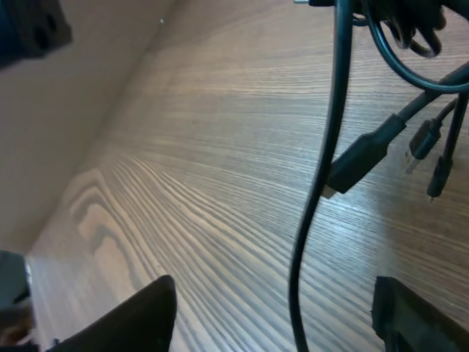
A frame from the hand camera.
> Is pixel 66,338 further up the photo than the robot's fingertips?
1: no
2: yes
1: no
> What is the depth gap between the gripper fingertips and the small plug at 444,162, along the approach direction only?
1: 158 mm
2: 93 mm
2: 93 mm
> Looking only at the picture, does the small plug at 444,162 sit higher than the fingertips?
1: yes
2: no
1: yes
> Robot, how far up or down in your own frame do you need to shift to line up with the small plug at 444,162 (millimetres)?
Up by 4 mm
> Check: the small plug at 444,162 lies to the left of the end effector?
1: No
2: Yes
1: No
